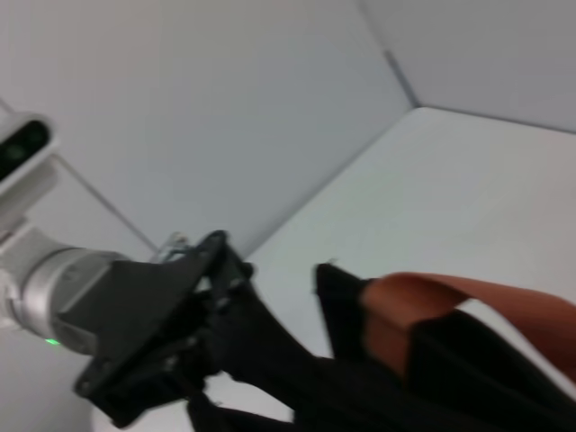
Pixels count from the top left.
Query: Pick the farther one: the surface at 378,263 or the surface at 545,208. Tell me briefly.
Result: Looks like the surface at 378,263.
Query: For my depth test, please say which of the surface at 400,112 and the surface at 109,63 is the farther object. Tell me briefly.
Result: The more distant is the surface at 400,112.
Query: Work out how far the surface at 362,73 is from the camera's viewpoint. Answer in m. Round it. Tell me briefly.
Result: Around 0.79 m.
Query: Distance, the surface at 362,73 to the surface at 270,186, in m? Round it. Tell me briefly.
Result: Estimated: 0.21 m.
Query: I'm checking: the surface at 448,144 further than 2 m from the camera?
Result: No.
